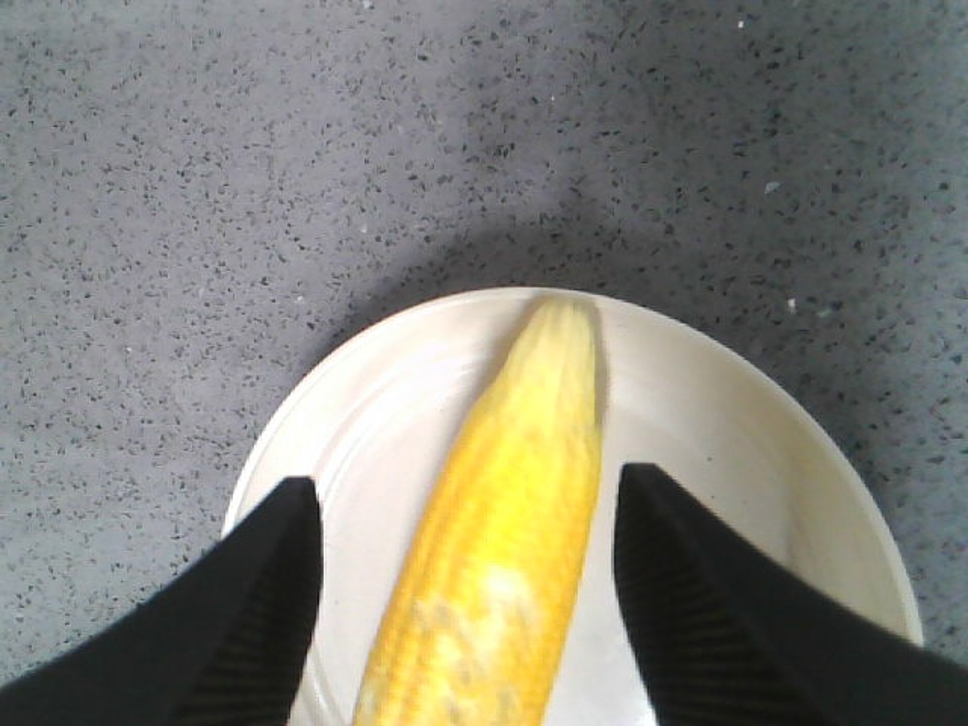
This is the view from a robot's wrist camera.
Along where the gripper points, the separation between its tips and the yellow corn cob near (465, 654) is 1.2 inches.
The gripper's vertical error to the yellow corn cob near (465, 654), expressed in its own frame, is 2.4 inches down.
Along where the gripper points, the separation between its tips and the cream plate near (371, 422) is 3.8 inches.
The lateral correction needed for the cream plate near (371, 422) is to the left.
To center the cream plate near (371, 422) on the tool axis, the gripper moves 1.1 inches left and 1.4 inches down.
